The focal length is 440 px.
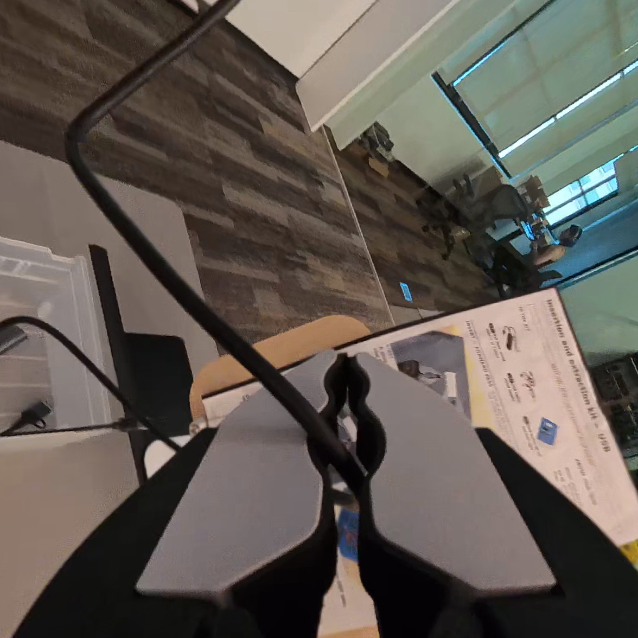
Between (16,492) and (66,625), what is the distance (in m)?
0.521

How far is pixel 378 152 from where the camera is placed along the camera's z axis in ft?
13.197

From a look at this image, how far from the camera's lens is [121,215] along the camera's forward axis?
12.9 cm

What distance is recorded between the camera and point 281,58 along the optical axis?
3.335 meters

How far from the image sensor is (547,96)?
15.029 feet

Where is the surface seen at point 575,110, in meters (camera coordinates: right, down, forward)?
(2.812, -2.205, 4.910)

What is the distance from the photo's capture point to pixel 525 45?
3940 mm

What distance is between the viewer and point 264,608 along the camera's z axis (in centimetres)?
6.3

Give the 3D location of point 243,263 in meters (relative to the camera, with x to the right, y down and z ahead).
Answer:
(-0.338, -0.232, 2.122)

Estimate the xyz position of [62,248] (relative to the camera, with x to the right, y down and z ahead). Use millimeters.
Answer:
(-346, -88, 649)

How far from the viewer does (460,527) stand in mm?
68

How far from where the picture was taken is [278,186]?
8.847 feet

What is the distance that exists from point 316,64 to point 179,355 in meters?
3.303

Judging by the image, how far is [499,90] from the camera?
433.2 cm
